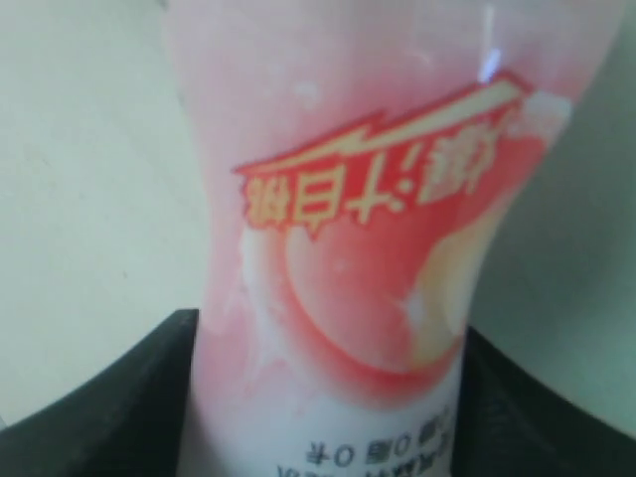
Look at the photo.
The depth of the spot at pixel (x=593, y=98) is 9.9 cm.
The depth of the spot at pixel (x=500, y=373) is 8.8 cm.
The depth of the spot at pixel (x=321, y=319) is 7.1 cm.
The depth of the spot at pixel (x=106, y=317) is 19.4 cm.
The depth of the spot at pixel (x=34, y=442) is 6.4 cm.
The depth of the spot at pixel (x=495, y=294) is 12.5 cm.
